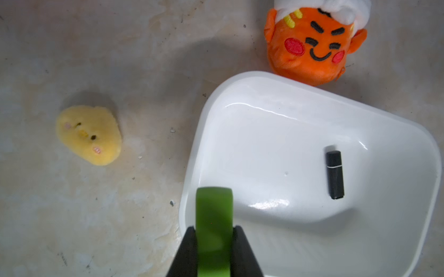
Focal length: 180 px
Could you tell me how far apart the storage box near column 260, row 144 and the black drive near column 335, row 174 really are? 10.0 centimetres
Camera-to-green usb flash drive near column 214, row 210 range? 7.9 centimetres
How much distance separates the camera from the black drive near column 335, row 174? 22.3 centimetres
